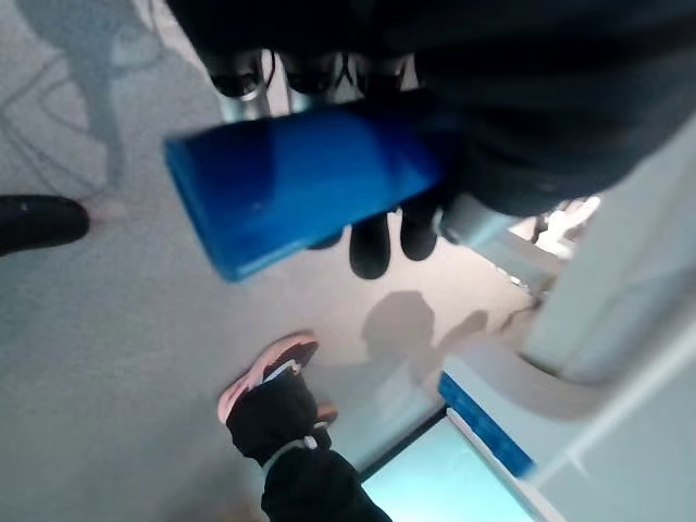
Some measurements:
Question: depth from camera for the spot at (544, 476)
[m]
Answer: 0.285 m

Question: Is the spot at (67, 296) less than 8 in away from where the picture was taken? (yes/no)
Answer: No

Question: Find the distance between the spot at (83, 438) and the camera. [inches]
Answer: 23.4 in

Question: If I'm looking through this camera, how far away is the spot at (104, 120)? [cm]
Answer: 39.9 cm

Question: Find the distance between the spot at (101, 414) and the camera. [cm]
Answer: 58.9 cm

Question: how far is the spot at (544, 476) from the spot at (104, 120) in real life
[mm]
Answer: 583 mm

